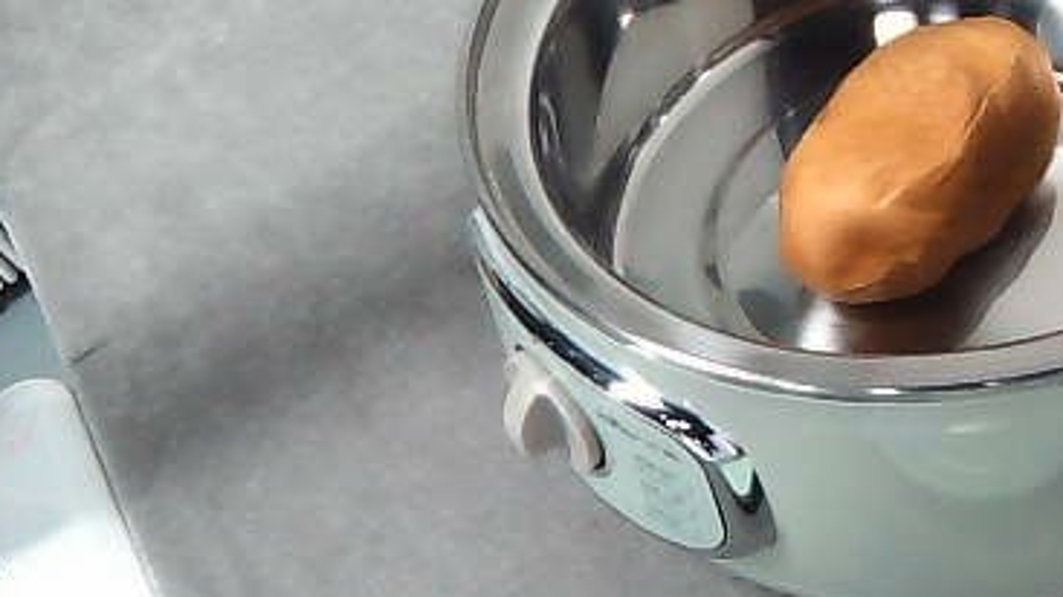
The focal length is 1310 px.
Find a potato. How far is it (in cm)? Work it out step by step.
Pixel: (931, 143)
Opposite edges: (813, 287), (1024, 29)
Apparent size = sqrt((1024 - 813)**2 + (287 - 29)**2) = 333 px
Actual size ~ 8.8 cm
Depth = focal length * actual size / apparent size = 1310 * 8.8 / 333 = 34.6 cm
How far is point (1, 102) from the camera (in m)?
0.67
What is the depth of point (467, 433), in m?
0.47
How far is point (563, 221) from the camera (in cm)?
35.1
